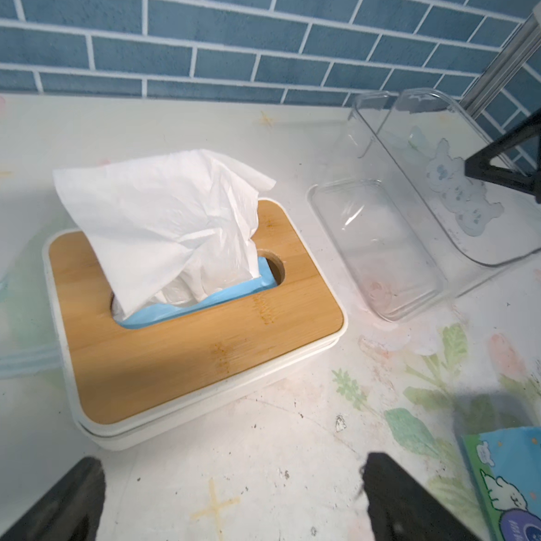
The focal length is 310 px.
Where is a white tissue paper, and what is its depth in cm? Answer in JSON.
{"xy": [162, 212], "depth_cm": 13.6}
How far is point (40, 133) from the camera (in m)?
0.319
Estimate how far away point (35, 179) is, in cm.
29.2
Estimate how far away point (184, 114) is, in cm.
39.1
